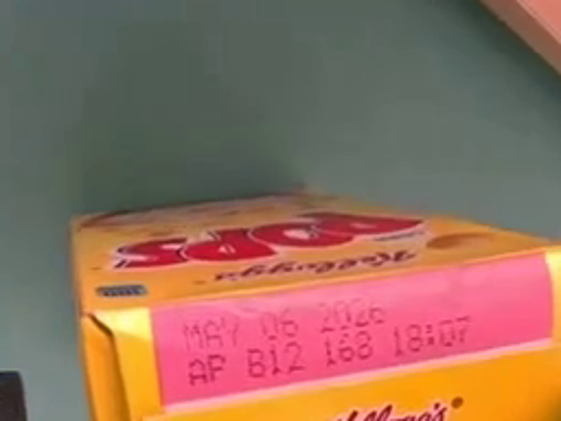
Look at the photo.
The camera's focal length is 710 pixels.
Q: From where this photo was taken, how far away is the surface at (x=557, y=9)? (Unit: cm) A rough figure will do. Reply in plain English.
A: The z-distance from the camera to the surface at (x=557, y=9) is 18 cm.
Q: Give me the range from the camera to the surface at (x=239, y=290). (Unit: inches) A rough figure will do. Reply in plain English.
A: The camera sees the surface at (x=239, y=290) at a depth of 4 in.
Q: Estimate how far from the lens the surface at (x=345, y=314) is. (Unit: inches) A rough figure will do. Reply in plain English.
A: The distance between the lens and the surface at (x=345, y=314) is 4 in.
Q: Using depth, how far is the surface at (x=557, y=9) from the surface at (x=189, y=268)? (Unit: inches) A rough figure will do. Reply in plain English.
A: The direct distance between the surface at (x=557, y=9) and the surface at (x=189, y=268) works out to 5 in.
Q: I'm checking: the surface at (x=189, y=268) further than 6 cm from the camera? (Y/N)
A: Y
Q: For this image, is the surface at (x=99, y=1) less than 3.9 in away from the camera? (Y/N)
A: N
